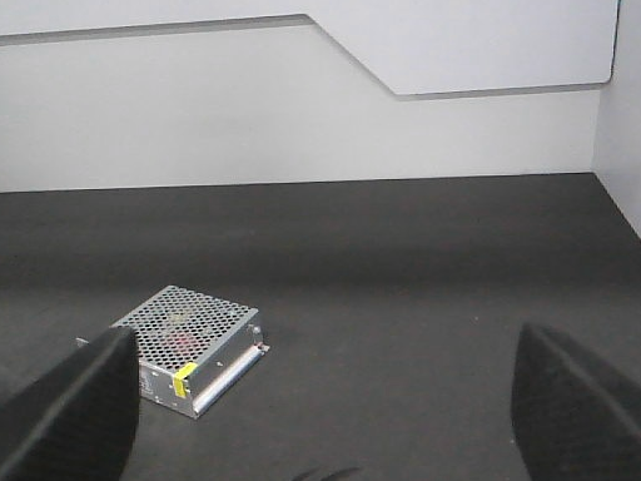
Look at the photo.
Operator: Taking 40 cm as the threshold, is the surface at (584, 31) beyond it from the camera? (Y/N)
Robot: Y.
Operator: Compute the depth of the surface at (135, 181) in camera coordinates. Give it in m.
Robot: 0.945 m.
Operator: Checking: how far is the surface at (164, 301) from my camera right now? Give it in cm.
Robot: 57.7 cm.
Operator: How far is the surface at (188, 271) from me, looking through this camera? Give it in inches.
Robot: 27.7 in.
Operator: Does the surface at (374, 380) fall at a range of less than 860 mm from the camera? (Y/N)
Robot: Y.
